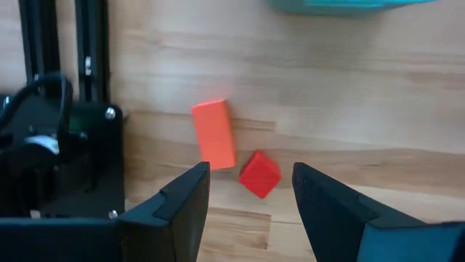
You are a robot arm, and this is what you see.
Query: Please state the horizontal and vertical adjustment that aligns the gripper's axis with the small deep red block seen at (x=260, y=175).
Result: Right by 14 mm / down by 54 mm.
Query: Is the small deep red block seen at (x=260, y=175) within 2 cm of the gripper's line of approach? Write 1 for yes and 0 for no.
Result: 0
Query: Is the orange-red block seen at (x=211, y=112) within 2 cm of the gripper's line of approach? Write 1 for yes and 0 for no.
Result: 0
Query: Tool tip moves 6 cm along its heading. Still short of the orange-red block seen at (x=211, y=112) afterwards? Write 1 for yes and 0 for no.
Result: 1
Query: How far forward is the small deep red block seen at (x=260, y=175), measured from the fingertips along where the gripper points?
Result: 93 mm.
